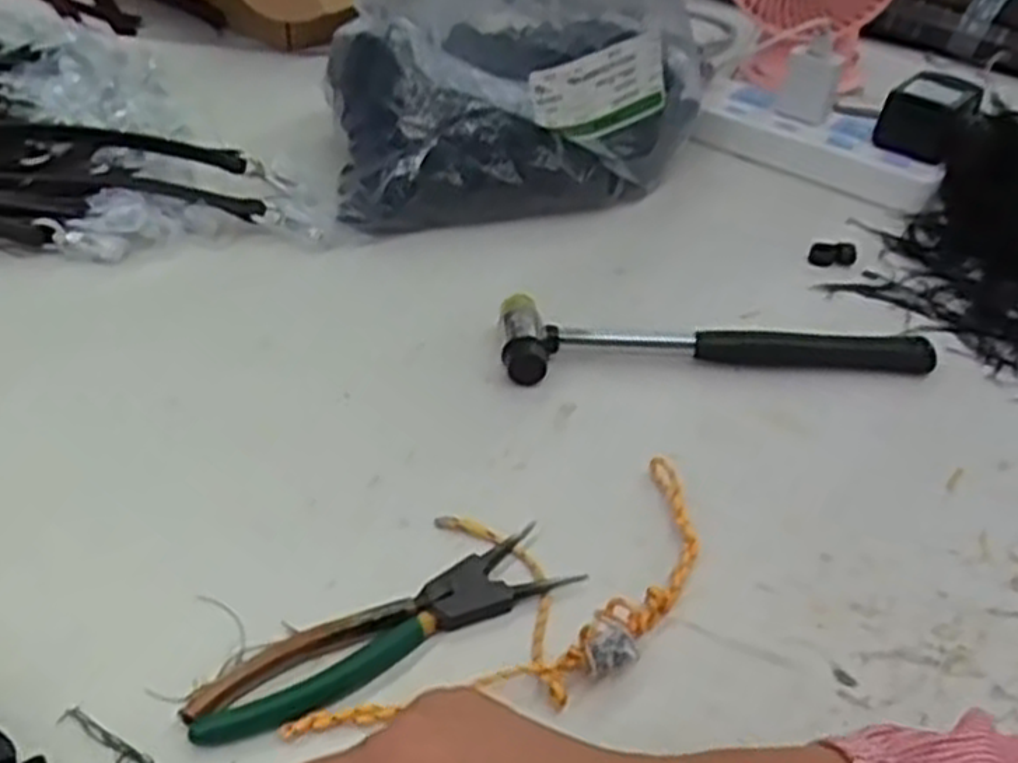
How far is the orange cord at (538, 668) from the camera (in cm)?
41.5
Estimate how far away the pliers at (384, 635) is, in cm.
40.0
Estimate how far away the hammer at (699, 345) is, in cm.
56.4
